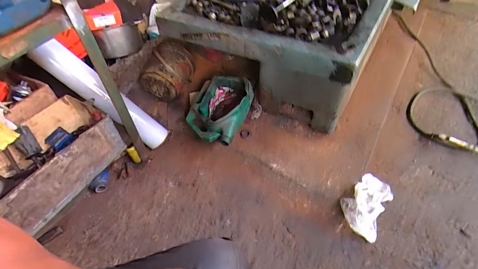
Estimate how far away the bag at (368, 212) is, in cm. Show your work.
Edges: (383, 182), (353, 231)
Real size ≈ 19.3 cm
Size in pixels = √((383 - 353)² + (231 - 182)²) = 57 px
Focal length ≈ 270 px
Distance from the camera = focal length × real size / size in pixels = 270 × 19.3 / 57 = 91.4 cm
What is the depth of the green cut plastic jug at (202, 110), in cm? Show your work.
Edges: (244, 77), (204, 140)
Real size ≈ 30.5 cm
Size in pixels = √((244 - 204)² + (140 - 77)²) = 75 px
Distance from the camera = focal length × real size / size in pixels = 270 × 30.5 / 75 = 109.8 cm
